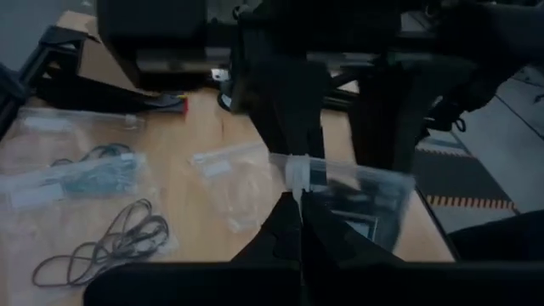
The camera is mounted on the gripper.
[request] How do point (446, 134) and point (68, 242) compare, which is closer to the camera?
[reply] Point (68, 242), it seems.
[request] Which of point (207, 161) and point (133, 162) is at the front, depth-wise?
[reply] The closer one is point (133, 162).
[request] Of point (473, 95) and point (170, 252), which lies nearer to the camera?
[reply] Point (170, 252) is closest.
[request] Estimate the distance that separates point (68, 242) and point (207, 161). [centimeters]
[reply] Close to 21.3 cm.
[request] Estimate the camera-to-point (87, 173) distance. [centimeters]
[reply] 35.7 cm or so.
